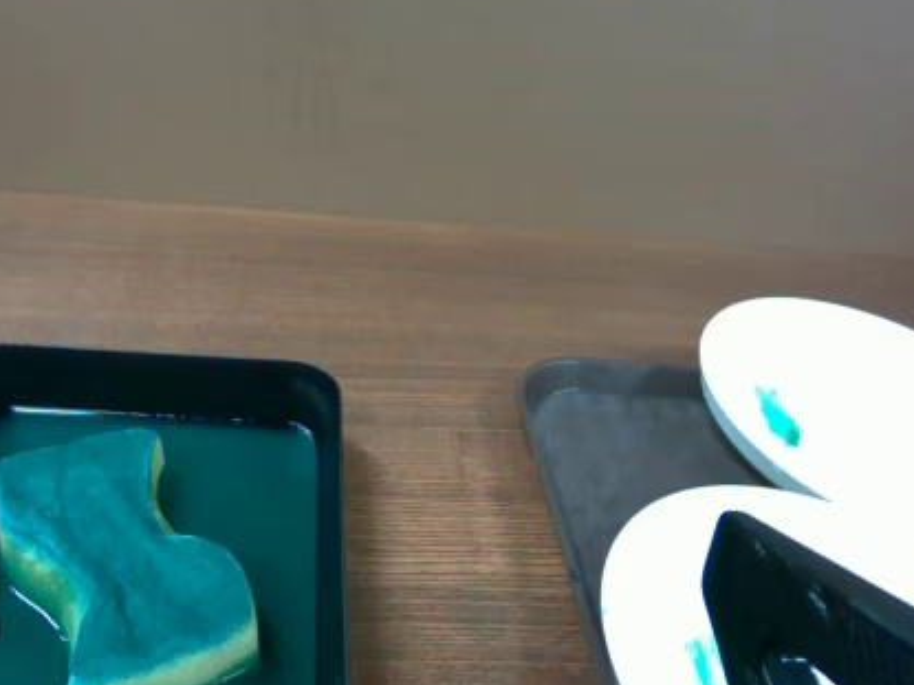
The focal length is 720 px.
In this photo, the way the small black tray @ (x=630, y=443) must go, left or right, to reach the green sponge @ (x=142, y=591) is left.
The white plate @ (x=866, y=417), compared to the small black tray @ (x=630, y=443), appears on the right side in the image.
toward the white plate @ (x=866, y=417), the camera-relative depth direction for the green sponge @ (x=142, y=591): farther
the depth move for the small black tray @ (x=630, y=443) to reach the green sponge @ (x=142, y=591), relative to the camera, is closer
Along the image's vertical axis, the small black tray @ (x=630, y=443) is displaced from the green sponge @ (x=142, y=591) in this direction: up.
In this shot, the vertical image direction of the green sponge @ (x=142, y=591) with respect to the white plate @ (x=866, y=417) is down.
